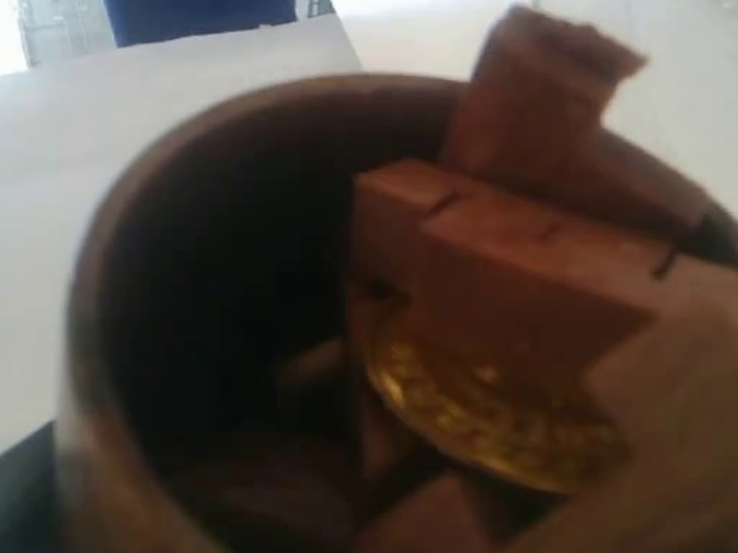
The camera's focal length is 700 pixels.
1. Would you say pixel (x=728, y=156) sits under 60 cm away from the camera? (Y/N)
Y
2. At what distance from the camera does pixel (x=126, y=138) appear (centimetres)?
Approx. 54.1 cm
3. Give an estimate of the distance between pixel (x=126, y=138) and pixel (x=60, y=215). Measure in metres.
Approx. 0.079 m
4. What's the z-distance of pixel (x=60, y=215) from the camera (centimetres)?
Approx. 50.7 cm
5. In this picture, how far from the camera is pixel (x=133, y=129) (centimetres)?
Approx. 54.5 cm
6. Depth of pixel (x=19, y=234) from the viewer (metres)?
Approx. 0.498 m
